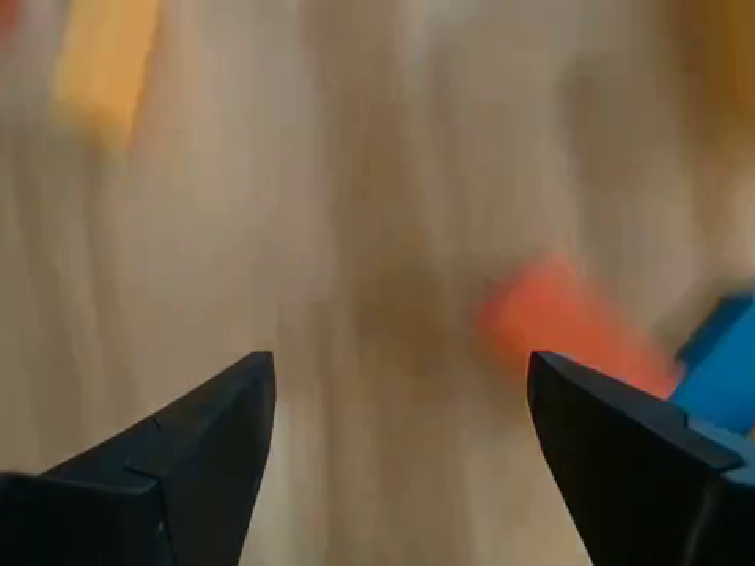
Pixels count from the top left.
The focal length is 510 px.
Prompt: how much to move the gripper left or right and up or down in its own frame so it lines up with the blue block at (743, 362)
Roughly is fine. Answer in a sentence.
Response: It's 12 cm to the right and 3 cm down.

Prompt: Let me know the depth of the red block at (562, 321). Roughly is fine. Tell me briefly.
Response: Looks like 18 cm.

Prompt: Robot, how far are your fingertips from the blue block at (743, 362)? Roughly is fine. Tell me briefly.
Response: Close to 14 cm.

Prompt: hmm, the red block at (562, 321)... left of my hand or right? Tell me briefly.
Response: Right, as far as I can tell.

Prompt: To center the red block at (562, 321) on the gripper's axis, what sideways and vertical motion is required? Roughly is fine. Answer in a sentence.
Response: To line the gripper up with the red block at (562, 321) in its own frame, it should move 6 cm to the right and 2 cm down.

